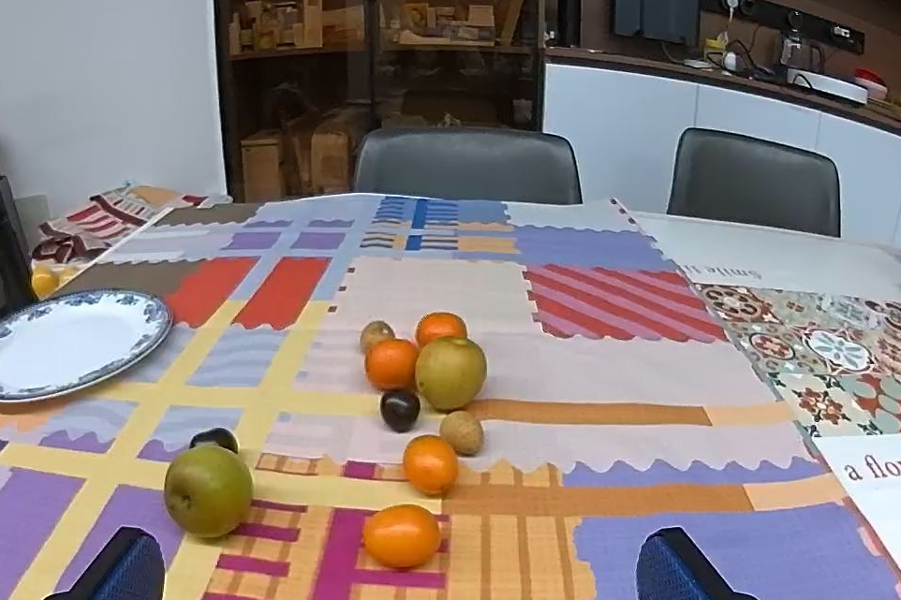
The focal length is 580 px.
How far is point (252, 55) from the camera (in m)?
1.324
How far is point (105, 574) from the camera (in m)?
0.086
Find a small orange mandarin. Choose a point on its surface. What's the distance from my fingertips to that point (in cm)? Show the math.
Where the fingertips would meet: pixel (405, 520), depth ≈ 12.9 cm
Small orange mandarin: pixel (399, 536), depth ≈ 26.7 cm
Forward = object depth − fingertip depth = 26.7 − 12.9 = 13.8 cm
Right of the fingertips ≈ -0.2 cm
Down from the fingertips ≈ 4.7 cm
Distance = √(forward² + right² + down²) = √(13.8² + (-0.2)² + 4.7²) = 14.6 cm
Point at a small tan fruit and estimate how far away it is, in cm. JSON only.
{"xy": [462, 431], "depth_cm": 34.3}
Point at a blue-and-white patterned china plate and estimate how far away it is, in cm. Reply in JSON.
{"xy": [55, 346], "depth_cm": 47.0}
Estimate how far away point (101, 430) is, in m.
0.371
